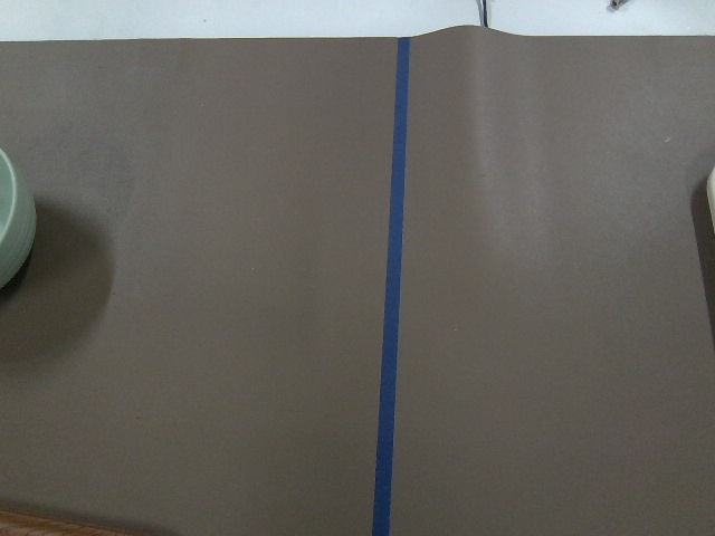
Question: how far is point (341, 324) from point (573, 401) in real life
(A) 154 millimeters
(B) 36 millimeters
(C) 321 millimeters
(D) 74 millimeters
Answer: (A) 154 millimeters

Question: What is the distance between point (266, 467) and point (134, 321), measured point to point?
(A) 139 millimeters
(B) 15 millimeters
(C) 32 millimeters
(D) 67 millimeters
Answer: (A) 139 millimeters

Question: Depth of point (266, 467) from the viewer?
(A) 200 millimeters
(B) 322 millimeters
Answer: (B) 322 millimeters

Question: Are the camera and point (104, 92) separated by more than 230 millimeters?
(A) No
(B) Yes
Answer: (B) Yes

